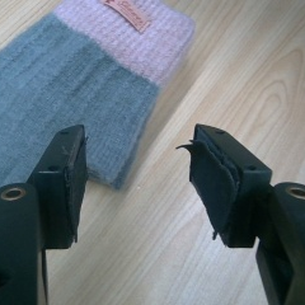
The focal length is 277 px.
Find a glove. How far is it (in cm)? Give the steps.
Location: (55, 96)
Endpoints: (25, 30), (129, 167)
Size in the image = sqrt((129 - 25)**2 + (167 - 30)**2) = 172 px
Actual size ~ 10.6 cm
Distance from the camera = focal length * actual size / size in the image = 277 * 10.6 / 172 = 17.1 cm
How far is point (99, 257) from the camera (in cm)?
14.8
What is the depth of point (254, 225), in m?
0.08
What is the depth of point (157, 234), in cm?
15.5
